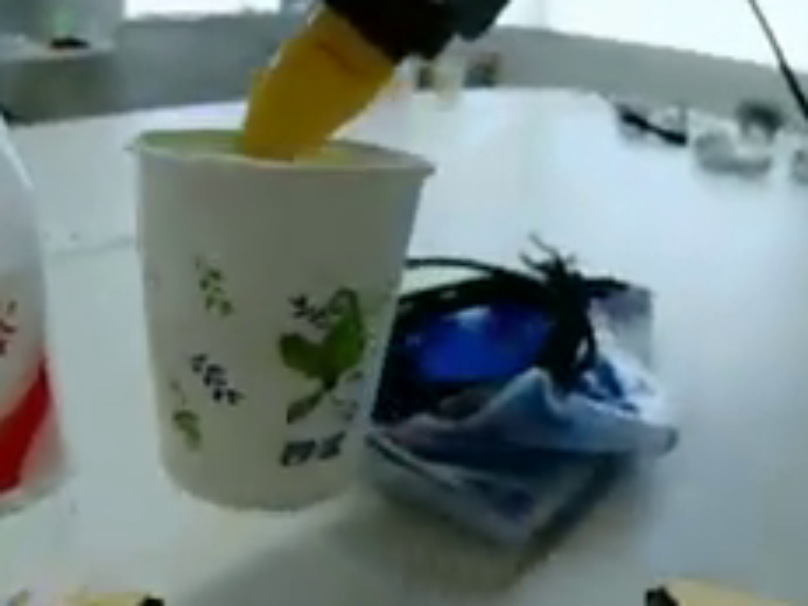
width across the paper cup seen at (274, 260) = 0.056 metres
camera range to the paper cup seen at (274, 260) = 0.156 metres
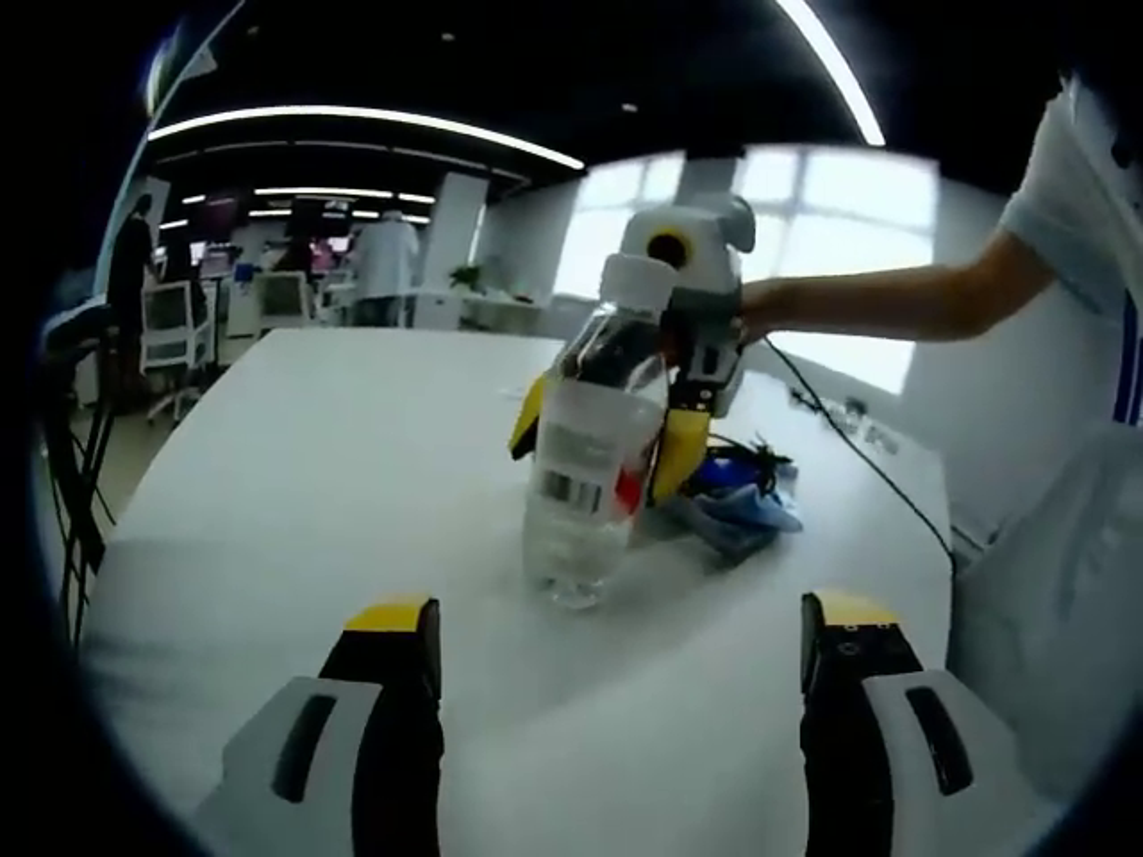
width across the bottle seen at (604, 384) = 0.051 metres
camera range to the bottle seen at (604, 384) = 0.150 metres
